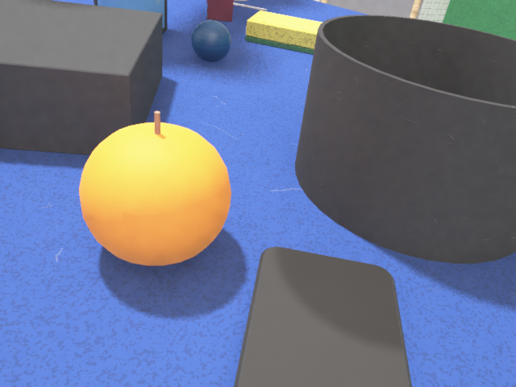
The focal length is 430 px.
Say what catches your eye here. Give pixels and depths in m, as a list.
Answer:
- ball (211, 40): 0.446 m

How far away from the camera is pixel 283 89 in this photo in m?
0.433

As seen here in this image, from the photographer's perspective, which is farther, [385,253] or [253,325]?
[385,253]

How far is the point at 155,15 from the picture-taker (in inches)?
14.93

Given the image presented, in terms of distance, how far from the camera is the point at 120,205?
0.576ft

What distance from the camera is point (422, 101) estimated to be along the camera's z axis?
0.653 feet

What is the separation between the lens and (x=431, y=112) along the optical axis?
19.9 centimetres

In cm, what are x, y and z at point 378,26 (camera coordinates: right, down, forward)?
(9.1, -12.6, 32.3)

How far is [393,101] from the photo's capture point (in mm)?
207

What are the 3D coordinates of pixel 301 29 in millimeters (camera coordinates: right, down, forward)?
(55, -204, 534)

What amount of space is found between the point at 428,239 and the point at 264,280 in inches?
3.84

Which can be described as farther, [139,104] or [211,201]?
[139,104]

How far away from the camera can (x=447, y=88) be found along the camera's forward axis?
1.132 feet

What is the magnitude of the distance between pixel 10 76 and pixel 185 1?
20.16 inches

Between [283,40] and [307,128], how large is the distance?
0.311 meters

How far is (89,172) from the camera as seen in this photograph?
186 millimetres

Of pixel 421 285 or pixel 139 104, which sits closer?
pixel 421 285

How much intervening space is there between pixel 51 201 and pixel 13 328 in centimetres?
8.7
